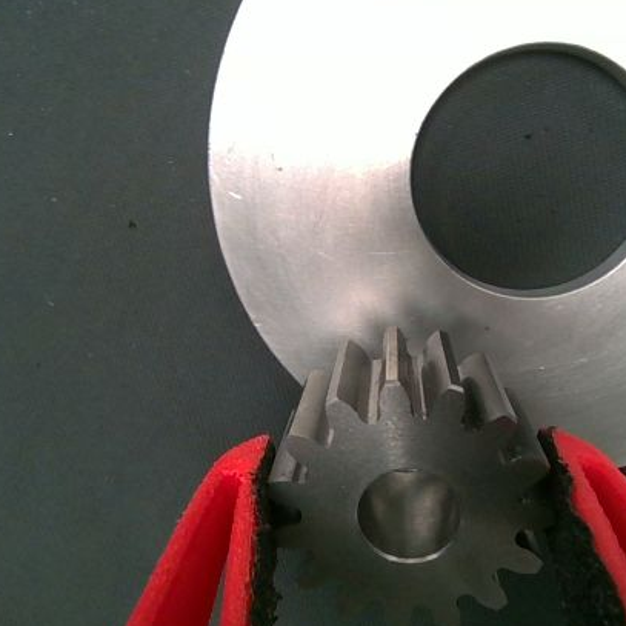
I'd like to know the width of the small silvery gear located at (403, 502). ~3.9 cm
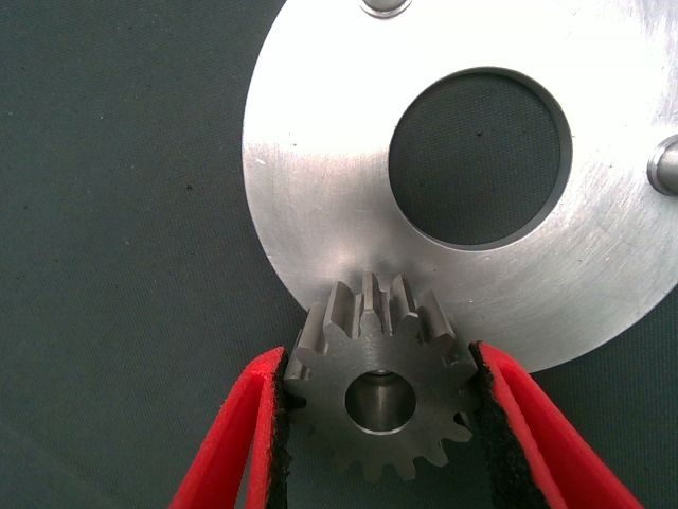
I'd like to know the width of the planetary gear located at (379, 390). ~3.8 cm
